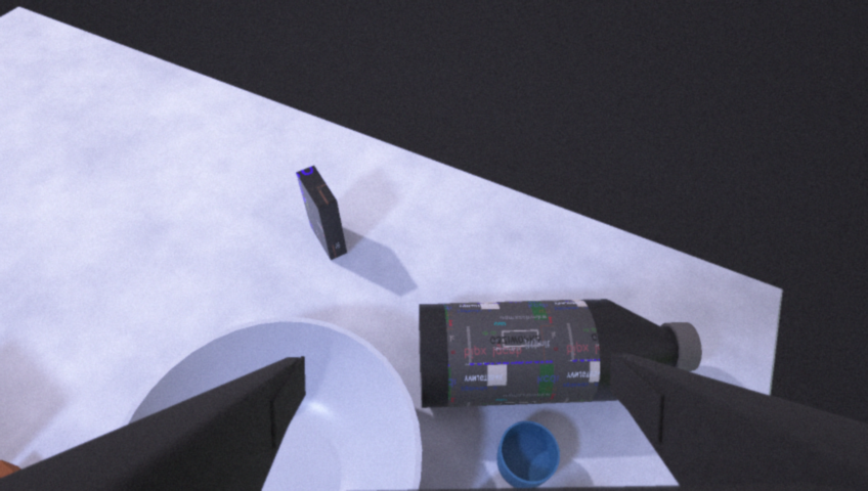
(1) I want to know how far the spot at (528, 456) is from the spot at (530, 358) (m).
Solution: 0.065
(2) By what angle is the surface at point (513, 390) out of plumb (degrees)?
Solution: 23
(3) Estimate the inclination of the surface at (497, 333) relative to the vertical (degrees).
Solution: 86
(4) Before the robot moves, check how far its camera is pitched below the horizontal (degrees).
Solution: 55
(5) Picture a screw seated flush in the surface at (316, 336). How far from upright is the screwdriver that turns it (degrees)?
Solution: 71
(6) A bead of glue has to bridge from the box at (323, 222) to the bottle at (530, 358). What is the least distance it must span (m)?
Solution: 0.084
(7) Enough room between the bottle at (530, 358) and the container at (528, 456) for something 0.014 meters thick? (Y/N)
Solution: N.
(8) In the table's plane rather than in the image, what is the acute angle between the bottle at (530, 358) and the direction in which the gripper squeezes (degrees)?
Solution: 2
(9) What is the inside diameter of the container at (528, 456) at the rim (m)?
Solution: 0.032
